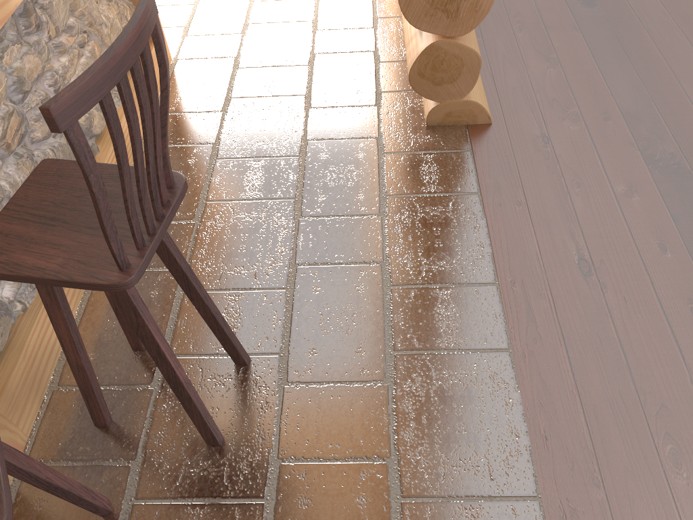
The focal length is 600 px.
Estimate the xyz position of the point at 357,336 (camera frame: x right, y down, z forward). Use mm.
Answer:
(41, 279, 2201)

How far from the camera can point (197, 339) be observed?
7.31 feet

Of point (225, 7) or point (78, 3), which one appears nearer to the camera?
point (78, 3)

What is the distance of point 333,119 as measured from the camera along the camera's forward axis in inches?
121

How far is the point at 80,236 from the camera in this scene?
140cm

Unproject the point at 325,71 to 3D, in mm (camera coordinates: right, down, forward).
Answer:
(-120, -1065, 3392)

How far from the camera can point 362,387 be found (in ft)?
6.76

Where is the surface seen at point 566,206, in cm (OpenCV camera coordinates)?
(95, -23, 258)

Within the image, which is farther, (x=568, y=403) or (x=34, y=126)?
(x=34, y=126)

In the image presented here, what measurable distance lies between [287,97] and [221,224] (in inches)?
38.6

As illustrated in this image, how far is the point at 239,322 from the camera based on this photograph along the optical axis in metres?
2.27

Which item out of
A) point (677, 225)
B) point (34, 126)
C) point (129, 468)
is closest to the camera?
point (129, 468)

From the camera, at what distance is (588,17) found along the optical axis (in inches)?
143

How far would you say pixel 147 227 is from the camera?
1.37m

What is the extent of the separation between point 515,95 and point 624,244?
3.59ft

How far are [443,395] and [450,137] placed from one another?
1413mm

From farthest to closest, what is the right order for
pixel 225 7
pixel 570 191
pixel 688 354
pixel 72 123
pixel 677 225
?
1. pixel 225 7
2. pixel 570 191
3. pixel 677 225
4. pixel 688 354
5. pixel 72 123

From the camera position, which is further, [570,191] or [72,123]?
[570,191]

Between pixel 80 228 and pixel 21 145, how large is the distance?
97 cm

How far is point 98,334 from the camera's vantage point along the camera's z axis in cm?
227

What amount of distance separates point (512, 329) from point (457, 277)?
30cm

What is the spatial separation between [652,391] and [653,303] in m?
0.38

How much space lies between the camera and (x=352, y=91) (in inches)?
128
